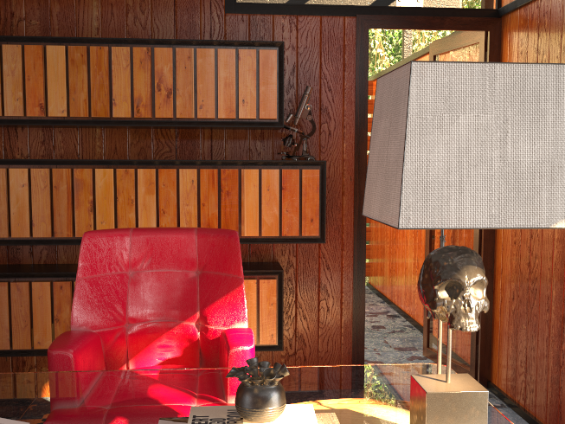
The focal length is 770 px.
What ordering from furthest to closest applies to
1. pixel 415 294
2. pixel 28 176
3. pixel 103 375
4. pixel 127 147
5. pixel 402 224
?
pixel 415 294, pixel 127 147, pixel 28 176, pixel 103 375, pixel 402 224

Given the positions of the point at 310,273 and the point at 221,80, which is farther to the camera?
the point at 310,273

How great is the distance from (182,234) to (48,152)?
1299 mm

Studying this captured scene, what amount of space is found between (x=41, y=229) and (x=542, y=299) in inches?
89.5

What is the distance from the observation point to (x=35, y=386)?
6.33 ft

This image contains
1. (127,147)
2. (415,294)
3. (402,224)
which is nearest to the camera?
(402,224)

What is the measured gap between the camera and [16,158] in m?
3.76

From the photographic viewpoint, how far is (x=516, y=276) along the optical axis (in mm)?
3685

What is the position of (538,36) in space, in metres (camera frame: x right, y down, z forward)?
(1.15, -0.79, 3.46)

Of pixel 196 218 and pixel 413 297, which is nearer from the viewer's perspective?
pixel 196 218

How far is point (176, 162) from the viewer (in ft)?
11.6

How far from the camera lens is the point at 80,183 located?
11.4 feet

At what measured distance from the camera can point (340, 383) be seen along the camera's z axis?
1.95m

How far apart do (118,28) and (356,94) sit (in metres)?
1.20

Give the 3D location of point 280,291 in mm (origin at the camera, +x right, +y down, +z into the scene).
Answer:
(-8, 375, 3620)

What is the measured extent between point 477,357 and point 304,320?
98 cm

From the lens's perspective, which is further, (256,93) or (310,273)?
(310,273)

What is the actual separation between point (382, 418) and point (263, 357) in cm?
229

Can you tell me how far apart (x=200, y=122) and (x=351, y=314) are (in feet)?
4.15

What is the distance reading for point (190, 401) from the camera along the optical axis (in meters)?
1.81

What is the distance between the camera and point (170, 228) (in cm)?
284

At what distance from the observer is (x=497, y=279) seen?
394 cm

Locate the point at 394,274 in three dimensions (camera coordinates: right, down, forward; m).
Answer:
(0.92, 0.52, 6.28)
